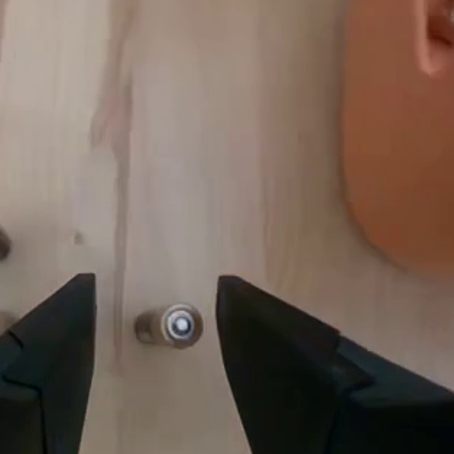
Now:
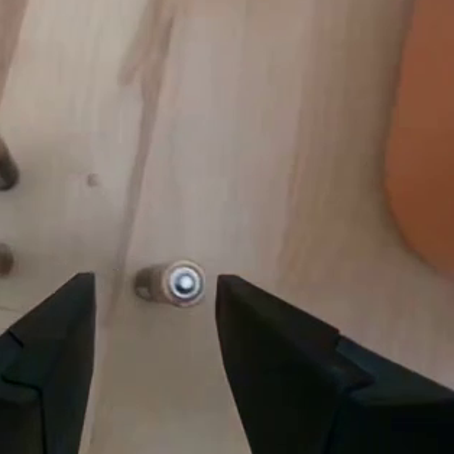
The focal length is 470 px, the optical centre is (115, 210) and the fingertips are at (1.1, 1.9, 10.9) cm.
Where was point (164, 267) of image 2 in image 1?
[160, 312]
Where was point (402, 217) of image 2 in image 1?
[369, 228]
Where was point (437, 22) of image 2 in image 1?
[366, 46]
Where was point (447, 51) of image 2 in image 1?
[379, 72]
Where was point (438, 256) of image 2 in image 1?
[408, 258]
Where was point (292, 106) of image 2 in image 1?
[253, 137]
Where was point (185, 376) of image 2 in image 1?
[194, 411]
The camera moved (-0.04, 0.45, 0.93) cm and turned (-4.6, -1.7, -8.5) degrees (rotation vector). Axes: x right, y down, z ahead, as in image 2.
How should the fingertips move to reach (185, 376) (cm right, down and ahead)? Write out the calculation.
In image 1: (194, 411)
Lens distortion: small
Corrected for the turn = (194, 411) rotated by (4.6, 1.7, 8.5) degrees = (179, 379)
Shift in x = 179 − 185 = -6 px, too small to triangulate
Depth by eye ≈ 13.2 cm
Right of the camera = (x − centre x) × depth / focal length = (185 − 115) × 13.2 / 470 = 2.0 cm
Down from the camera = (y − centre y) × depth / focal length = (376 − 210) × 13.2 / 470 = 4.7 cm
Offset = (right, down, depth) − fingertips = (2.0, 4.7, 13.2) − (1.1, 1.9, 10.9) = (0.9, 2.8, 2.3) cm
Would the fingertips close on that exact spot? no
